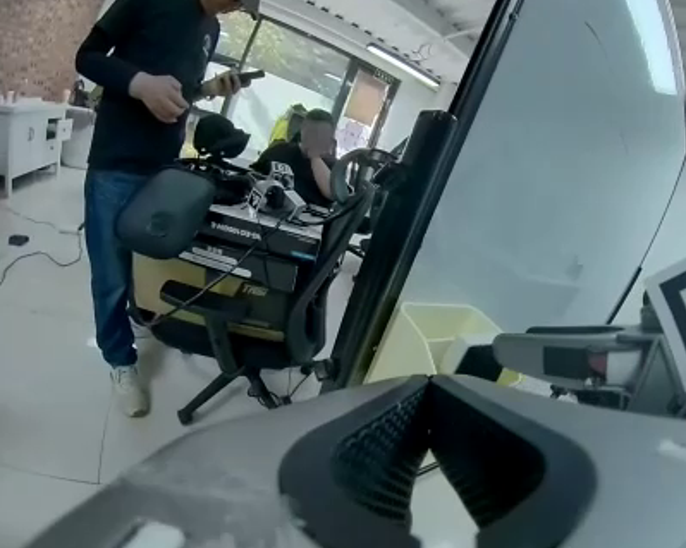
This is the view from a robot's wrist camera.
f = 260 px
For my depth test, please say which of the point at column 404, row 246 and the point at column 313, row 284 is the farther object. Reply in plain English. Of the point at column 404, row 246 and the point at column 313, row 284, the more distant from the viewpoint is the point at column 313, row 284.
What depth does the camera see the point at column 511, row 365 at? Reply in plain English. From where the picture was taken, the point at column 511, row 365 is about 6.2 inches away.
What's the camera's distance to the point at column 540, row 179? Reply in plain English. From the viewpoint of this photo, the point at column 540, row 179 is 8.5 inches away.
In this image, which is closer: the point at column 492, row 416 or the point at column 624, row 243? Reply in plain English. When the point at column 492, row 416 and the point at column 624, row 243 are compared by distance to the camera, the closer is the point at column 492, row 416.
How far into the scene is the point at column 439, row 231, counting from the camera? Reply in plain English. Relative to the camera, the point at column 439, row 231 sits at a depth of 8.5 inches.
